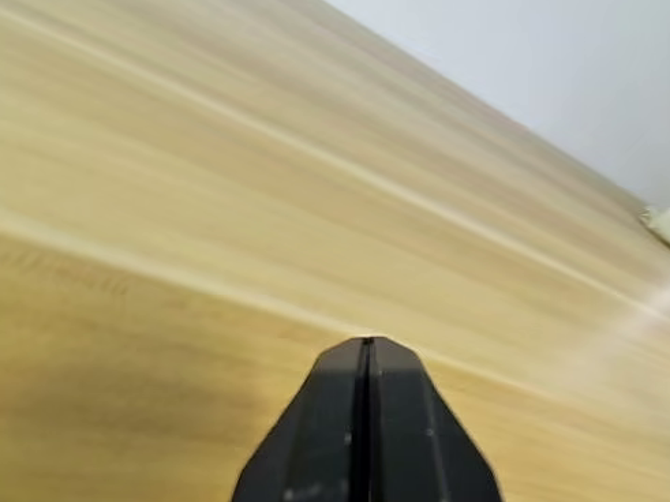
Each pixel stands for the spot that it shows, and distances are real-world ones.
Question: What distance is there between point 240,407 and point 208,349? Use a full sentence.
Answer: Taking depth into account, point 240,407 and point 208,349 are 0.019 m apart.

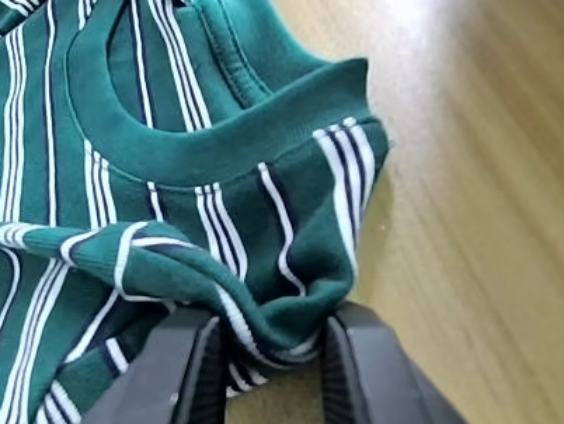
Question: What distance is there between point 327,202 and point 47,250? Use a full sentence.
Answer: Taking depth into account, point 327,202 and point 47,250 are 0.076 m apart.

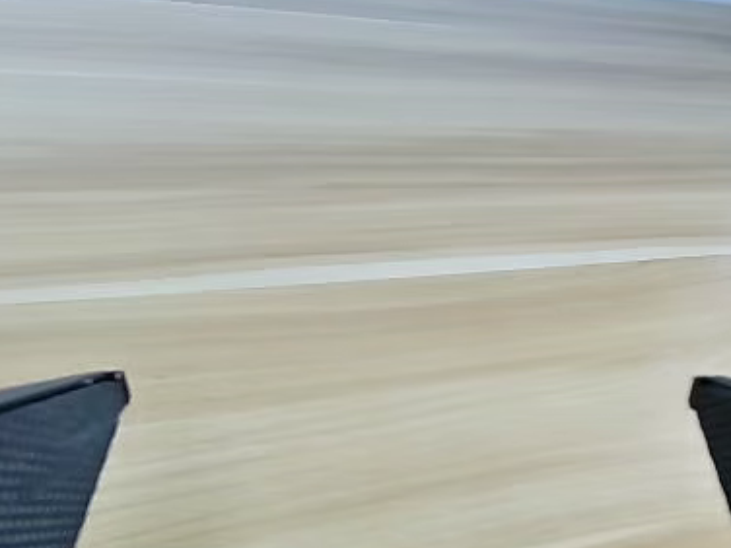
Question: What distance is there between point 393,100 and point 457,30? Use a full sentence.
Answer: Taking depth into account, point 393,100 and point 457,30 are 0.180 m apart.

